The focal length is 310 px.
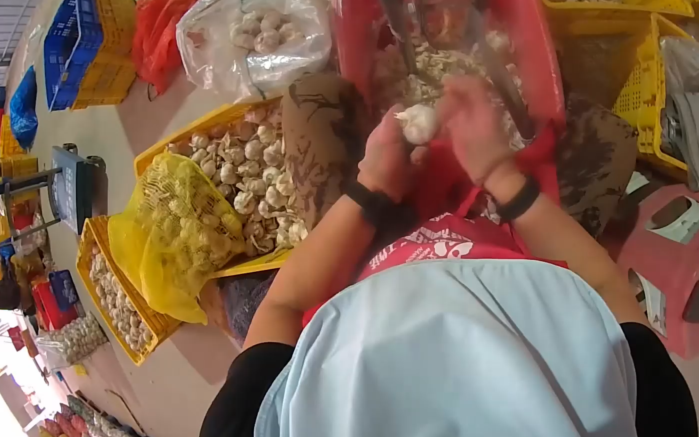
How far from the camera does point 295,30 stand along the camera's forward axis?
0.485 metres

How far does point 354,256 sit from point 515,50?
59.1 centimetres

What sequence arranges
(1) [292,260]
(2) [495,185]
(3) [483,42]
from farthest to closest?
1. (3) [483,42]
2. (1) [292,260]
3. (2) [495,185]

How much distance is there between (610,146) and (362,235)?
405 millimetres

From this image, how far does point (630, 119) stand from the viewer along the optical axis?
1.612ft

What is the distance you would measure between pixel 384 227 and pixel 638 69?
754 millimetres

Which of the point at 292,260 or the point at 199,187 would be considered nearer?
the point at 292,260

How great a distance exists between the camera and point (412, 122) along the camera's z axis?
1.130 feet

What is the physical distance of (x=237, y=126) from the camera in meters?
0.667

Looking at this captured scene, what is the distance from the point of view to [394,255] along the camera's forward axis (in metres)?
0.336

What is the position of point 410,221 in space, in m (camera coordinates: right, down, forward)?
(0.081, 0.004, 0.405)

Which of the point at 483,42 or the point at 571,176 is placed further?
the point at 483,42

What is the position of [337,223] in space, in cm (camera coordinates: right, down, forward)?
(-1.3, 0.5, 35.3)

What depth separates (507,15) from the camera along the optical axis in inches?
20.72

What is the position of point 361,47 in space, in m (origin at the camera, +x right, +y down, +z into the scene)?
(0.016, -0.343, 0.548)

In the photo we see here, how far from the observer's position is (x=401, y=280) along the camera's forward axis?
0.227 metres

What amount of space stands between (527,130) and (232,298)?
2.593ft

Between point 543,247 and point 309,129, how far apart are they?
31.9 centimetres

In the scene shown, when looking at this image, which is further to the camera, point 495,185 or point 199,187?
point 199,187

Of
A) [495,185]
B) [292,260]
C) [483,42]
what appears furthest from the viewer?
[483,42]

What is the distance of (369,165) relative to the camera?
0.358m

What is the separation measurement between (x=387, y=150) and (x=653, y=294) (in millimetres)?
624

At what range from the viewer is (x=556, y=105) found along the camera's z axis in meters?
0.452
